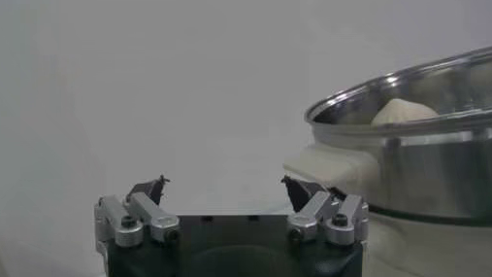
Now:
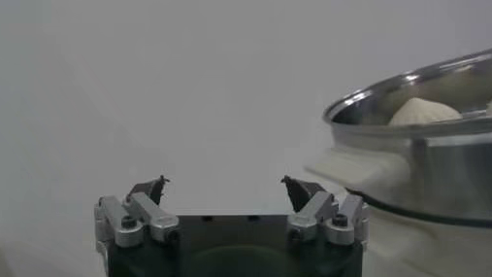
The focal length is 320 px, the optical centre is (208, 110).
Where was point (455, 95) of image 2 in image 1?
[435, 96]
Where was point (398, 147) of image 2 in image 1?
[373, 145]
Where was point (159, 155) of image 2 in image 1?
[150, 151]
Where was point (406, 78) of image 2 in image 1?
[387, 79]
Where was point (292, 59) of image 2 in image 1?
[282, 58]
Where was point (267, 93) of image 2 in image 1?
[257, 91]
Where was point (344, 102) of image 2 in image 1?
[327, 102]
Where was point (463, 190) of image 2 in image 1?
[429, 189]
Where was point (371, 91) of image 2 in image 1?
[353, 92]
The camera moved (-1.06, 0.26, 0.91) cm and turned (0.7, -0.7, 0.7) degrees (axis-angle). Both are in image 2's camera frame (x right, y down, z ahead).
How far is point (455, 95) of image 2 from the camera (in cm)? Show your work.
Same point in image 1: (435, 96)
Lens distortion: small
With the camera's turn undone = (435, 96) rotated by (-0.7, 0.7, -0.7) degrees = (441, 97)
Disparity in x = 441 - 455 = -14 px
Pixels from centre = 441 - 208 = 233 px
Depth = (focal length · move right - pixels from centre · move ahead) / disparity = (320 · (-1.06) - 233 · 0.91) / (-14) = (-339.2 - 212.03) / (-14) = -551.23 / (-14) = 39.4 cm
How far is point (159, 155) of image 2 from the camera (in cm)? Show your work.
Same point in image 1: (150, 151)
Lens distortion: small
With the camera's turn undone = (150, 151) rotated by (-0.7, 0.7, -0.7) degrees = (154, 156)
Disparity in x = 154 - 159 = -5 px, too small to triangulate
Estimated depth ≈ 62.3 cm
